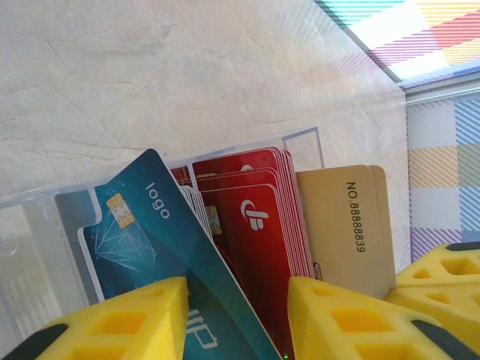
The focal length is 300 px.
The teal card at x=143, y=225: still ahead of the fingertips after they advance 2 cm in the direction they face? No
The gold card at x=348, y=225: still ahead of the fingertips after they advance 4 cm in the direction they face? No
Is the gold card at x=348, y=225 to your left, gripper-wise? No
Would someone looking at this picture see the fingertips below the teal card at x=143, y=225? Yes
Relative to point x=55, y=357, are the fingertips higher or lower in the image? Higher
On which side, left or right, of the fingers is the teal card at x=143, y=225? Left!
